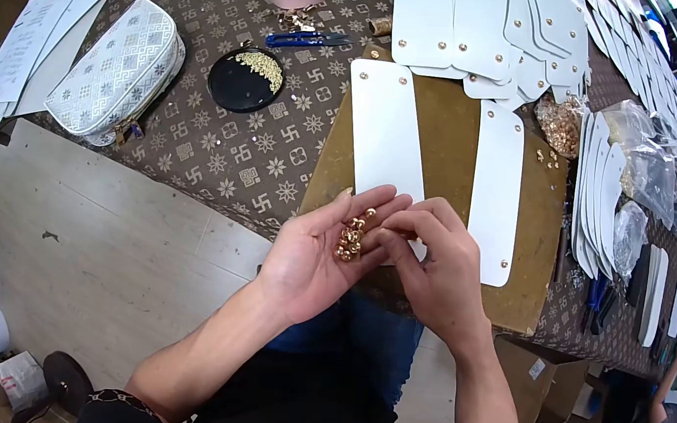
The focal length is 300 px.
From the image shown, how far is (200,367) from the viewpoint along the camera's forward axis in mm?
259

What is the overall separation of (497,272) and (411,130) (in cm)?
22.2

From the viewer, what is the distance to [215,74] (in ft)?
1.137

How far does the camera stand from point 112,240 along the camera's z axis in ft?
3.122

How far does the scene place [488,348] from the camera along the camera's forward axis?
0.849 feet

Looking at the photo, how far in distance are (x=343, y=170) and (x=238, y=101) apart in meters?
0.159

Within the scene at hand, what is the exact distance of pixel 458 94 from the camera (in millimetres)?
398

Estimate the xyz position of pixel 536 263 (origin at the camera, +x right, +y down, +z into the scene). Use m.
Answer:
(0.300, 0.072, 0.379)

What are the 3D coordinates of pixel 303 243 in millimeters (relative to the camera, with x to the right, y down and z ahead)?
(-31, 28, 258)

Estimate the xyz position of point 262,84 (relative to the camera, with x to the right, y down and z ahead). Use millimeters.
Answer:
(-96, -166, 360)

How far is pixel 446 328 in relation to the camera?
245 mm

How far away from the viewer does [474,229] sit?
369 millimetres

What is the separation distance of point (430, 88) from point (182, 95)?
34.2 centimetres

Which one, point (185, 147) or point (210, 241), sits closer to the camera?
point (185, 147)

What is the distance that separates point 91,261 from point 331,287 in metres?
1.197

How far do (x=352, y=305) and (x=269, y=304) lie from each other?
220 millimetres

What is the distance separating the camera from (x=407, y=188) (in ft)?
1.183

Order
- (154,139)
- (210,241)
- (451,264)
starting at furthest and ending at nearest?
1. (210,241)
2. (154,139)
3. (451,264)

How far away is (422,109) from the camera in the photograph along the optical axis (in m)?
0.382

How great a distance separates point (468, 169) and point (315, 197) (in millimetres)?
209

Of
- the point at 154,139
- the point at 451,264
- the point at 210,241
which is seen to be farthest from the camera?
the point at 210,241

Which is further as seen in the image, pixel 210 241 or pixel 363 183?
pixel 210 241

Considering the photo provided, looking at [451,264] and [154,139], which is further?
[154,139]
